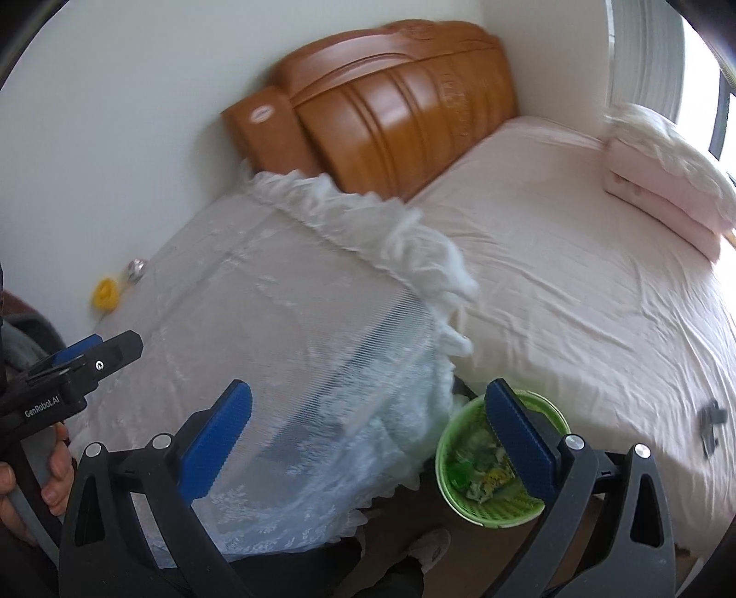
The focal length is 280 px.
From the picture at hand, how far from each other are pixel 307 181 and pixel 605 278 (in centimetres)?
77.3

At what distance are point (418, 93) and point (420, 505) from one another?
4.513ft

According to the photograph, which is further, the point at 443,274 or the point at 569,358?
the point at 569,358

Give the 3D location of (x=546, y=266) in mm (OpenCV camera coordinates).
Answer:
(468, -94, 630)

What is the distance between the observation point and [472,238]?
2.394 ft

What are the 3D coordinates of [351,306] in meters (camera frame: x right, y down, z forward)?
(-0.017, 0.004, 0.311)

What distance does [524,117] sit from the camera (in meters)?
1.140

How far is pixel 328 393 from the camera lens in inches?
10.62

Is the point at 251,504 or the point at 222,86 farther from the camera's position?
the point at 222,86

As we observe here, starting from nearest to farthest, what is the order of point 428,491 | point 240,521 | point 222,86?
point 240,521
point 222,86
point 428,491

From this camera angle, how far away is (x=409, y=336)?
0.305 metres

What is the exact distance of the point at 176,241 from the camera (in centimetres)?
54.5

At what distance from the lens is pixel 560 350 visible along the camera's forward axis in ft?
1.650

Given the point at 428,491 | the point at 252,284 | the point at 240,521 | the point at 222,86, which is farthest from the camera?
the point at 428,491

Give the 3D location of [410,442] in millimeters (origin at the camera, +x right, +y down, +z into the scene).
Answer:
(78, 250, 462)

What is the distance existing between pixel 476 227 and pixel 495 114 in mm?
770

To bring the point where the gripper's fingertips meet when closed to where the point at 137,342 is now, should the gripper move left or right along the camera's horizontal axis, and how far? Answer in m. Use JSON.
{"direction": "left", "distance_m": 0.143}

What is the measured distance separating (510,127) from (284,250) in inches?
52.32

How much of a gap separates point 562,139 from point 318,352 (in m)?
1.469

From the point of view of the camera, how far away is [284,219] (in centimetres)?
44.1

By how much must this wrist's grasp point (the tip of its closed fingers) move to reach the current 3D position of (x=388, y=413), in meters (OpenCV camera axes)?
(0.027, 0.104, 0.211)

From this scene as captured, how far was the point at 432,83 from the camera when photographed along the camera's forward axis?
73.2 cm

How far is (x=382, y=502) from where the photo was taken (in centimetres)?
83.3

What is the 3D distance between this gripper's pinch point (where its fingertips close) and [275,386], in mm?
183

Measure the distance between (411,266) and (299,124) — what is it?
1.631 ft

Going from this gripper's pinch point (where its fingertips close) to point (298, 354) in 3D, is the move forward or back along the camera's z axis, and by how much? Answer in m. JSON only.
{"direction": "forward", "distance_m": 0.162}
